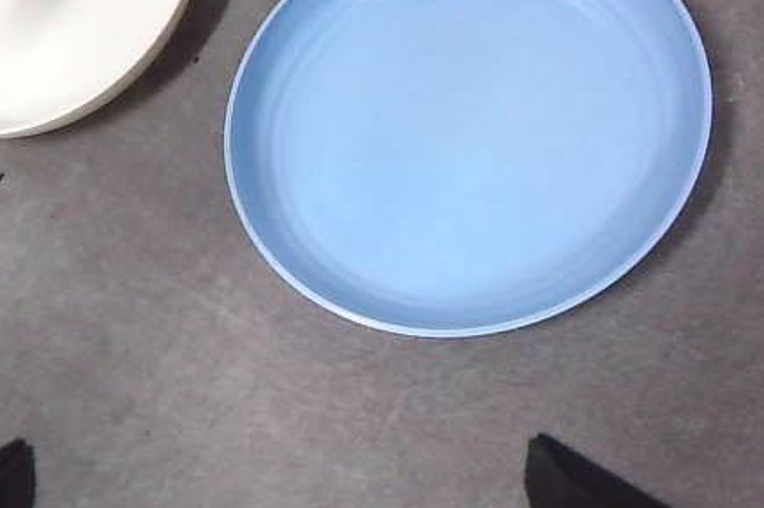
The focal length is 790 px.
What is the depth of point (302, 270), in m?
0.34
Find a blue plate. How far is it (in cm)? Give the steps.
Position in the image: (468, 133)
Edges: (226, 122), (708, 122)
Span in pixels = 708 - 226 = 482 px
Actual span: about 19.7 cm
Distance = focal length * actual span / span in pixels = 790 * 19.7 / 482 = 32.3 cm
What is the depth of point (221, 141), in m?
0.39
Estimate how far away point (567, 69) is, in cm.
34.7
